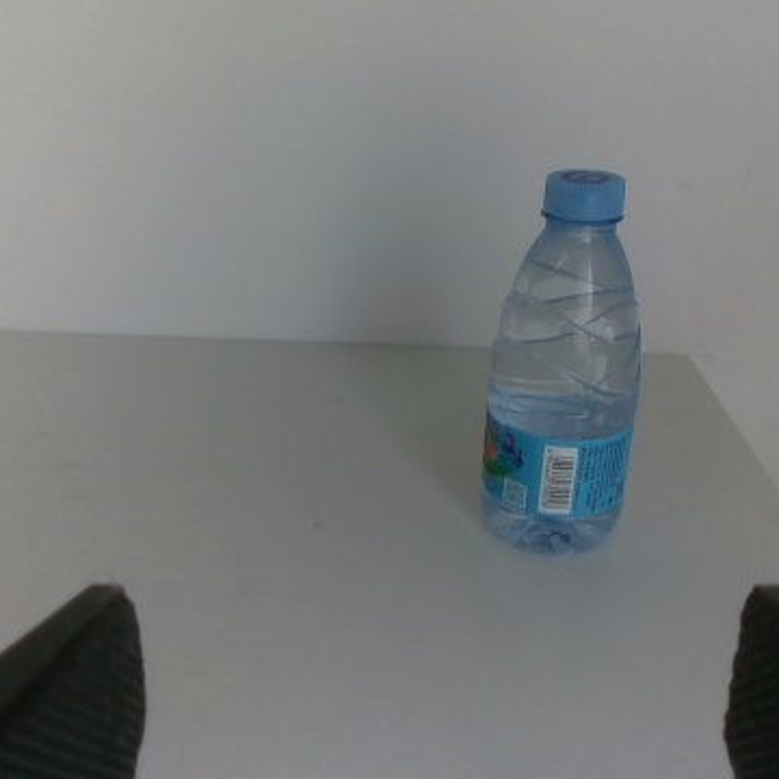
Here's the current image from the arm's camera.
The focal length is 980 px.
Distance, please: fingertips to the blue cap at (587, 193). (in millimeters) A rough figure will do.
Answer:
around 294 mm
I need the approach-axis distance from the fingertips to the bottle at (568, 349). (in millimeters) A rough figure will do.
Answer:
around 285 mm
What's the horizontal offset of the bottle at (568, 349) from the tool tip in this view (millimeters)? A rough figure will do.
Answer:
65 mm right
